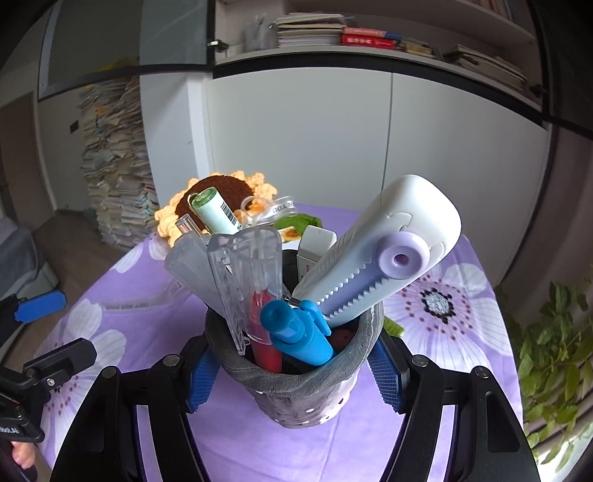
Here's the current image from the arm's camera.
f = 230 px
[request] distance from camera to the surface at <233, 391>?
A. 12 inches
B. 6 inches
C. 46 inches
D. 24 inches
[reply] B. 6 inches
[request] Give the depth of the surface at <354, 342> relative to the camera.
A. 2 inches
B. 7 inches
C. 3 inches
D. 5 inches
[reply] C. 3 inches
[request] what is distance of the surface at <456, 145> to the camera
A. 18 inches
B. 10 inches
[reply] A. 18 inches
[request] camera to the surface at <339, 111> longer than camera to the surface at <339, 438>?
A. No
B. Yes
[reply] B. Yes
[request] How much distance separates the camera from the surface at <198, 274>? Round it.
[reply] 3 inches.
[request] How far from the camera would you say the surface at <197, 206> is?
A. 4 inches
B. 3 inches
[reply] B. 3 inches
